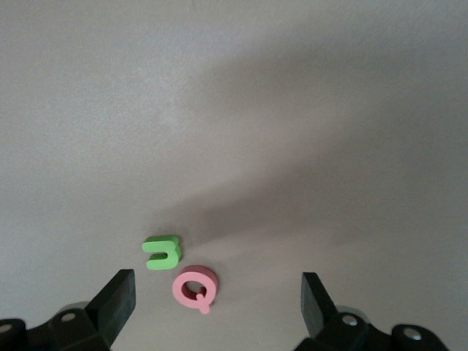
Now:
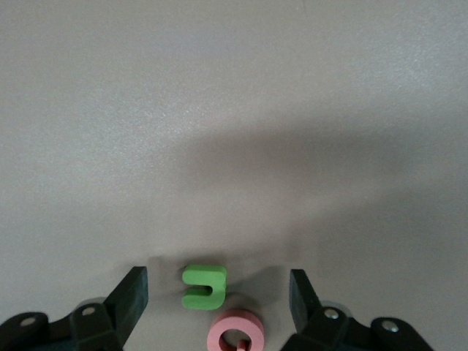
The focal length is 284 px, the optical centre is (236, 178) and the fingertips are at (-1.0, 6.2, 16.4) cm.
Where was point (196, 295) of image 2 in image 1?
[155, 260]
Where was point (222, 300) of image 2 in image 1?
[177, 262]
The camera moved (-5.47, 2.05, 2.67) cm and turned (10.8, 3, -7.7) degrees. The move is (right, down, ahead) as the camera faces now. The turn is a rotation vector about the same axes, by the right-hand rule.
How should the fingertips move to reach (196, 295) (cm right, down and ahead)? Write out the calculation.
Match in image 1: (155, 260)
Lens distortion: small
With the camera's turn undone = (155, 260) rotated by (-10.8, -3, 7.7) degrees = (117, 310)
Parallax in x = 117 − 196 = -79 px
Pixels from centre = 117 − 236 = -119 px
Depth = (focal length × move right − pixels from centre × move ahead) ÷ parallax = (284 × (-5.47) − (-119) × 2.67) ÷ (-79) = (-1553.48 − (-317.73)) ÷ (-79) = -1235.75 ÷ (-79) = 15.6 cm
Right of the camera = (x − centre x) × depth ÷ focal length = (196 − 236) × 15.6 ÷ 284 = -2.2 cm
Down from the camera = (y − centre y) × depth ÷ focal length = (295 − 178) × 15.6 ÷ 284 = 6.4 cm
From the fingertips = (right, down, depth) − fingertips = (-2.2, 6.4, 15.6) − (-1.0, 6.2, 16.4) = (-1.2, 0.2, -0.8) cm
If I closed now, would that point be between the fingertips? yes
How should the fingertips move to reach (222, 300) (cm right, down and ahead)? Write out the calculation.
Match in image 1: (177, 262)
Lens distortion: small
With the camera's turn undone = (177, 262) rotated by (-10.8, -3, 7.7) degrees = (141, 315)
Parallax in x = 141 − 222 = -81 px
Pixels from centre = 141 − 236 = -95 px
Depth = (focal length × move right − pixels from centre × move ahead) ÷ parallax = (284 × (-5.47) − (-95) × 2.67) ÷ (-81) = (-1553.48 − (-253.65)) ÷ (-81) = -1299.83 ÷ (-81) = 16.0 cm
Right of the camera = (x − centre x) × depth ÷ focal length = (222 − 236) × 16.0 ÷ 284 = -0.8 cm
Down from the camera = (y − centre y) × depth ÷ focal length = (300 − 178) × 16.0 ÷ 284 = 6.9 cm
From the fingertips = (right, down, depth) − fingertips = (-0.8, 6.9, 16.0) − (-1.0, 6.2, 16.4) = (0.2, 0.7, -0.4) cm
If I closed now, would that point be between the fingertips? yes
